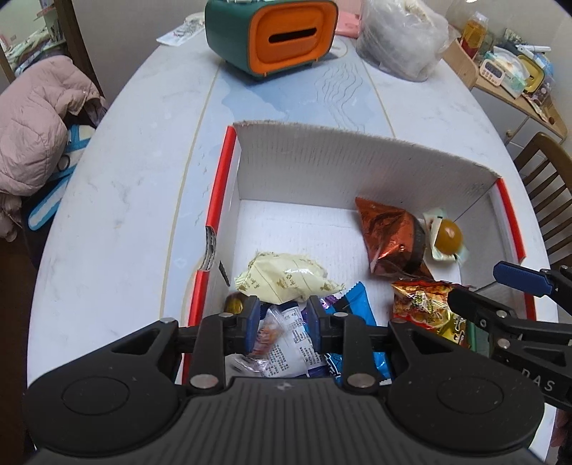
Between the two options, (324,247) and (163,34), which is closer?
(324,247)

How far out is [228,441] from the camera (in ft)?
0.136

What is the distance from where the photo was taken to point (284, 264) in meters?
0.201

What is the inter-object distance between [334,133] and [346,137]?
0.011 meters

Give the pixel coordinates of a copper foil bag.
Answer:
[390,236]

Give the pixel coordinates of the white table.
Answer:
(125,186)

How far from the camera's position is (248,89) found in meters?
0.380

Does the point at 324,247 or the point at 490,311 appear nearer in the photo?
the point at 490,311

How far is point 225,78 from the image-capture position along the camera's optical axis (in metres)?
0.391

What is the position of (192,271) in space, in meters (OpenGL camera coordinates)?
(-0.090, -0.033, -0.253)

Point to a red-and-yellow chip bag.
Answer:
(422, 304)

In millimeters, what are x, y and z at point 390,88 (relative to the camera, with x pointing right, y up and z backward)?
(205, 287, -426)

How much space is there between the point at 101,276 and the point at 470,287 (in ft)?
1.352

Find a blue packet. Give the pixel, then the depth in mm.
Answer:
(358, 304), 215 mm

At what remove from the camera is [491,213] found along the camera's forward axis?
222mm

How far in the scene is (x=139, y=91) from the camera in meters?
0.372

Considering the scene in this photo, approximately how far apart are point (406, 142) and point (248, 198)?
0.561ft

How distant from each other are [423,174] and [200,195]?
23.9cm

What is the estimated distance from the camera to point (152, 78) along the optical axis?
390 mm

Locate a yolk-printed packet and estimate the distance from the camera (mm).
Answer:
(445, 238), 258 mm

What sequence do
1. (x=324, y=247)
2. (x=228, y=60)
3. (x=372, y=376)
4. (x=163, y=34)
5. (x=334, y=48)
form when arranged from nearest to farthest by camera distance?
(x=372, y=376) → (x=324, y=247) → (x=228, y=60) → (x=334, y=48) → (x=163, y=34)

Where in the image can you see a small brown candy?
(234, 304)

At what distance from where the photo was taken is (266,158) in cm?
23.3
